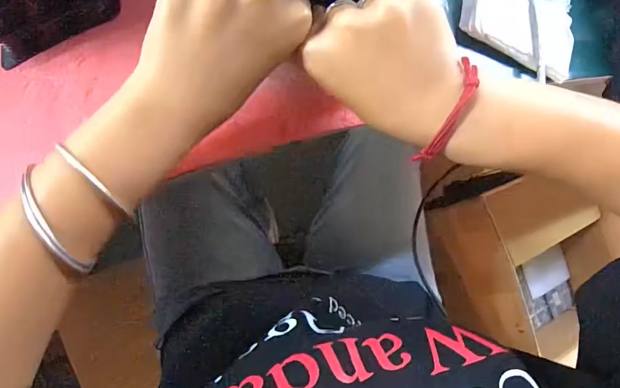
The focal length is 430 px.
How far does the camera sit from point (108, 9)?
0.264 metres

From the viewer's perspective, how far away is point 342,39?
19.7 cm

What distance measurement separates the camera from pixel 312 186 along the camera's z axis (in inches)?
25.62

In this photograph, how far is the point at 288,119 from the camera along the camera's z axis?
0.272m

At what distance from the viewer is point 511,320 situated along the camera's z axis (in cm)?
80.5

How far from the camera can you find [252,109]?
264 mm

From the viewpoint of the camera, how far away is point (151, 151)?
0.624 ft

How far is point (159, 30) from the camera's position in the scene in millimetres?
181
